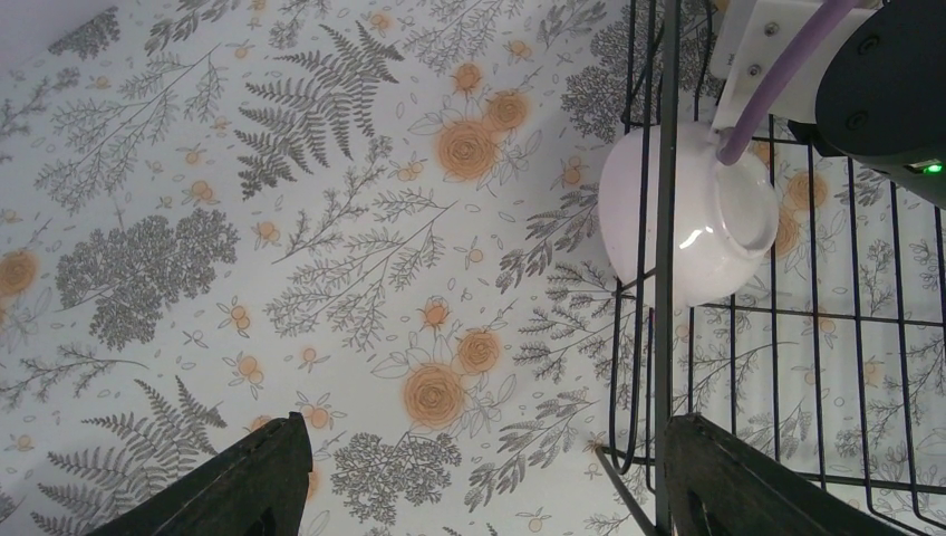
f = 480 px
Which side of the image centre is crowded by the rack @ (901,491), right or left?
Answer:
Right.
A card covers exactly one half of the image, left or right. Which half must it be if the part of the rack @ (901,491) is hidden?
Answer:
Right.
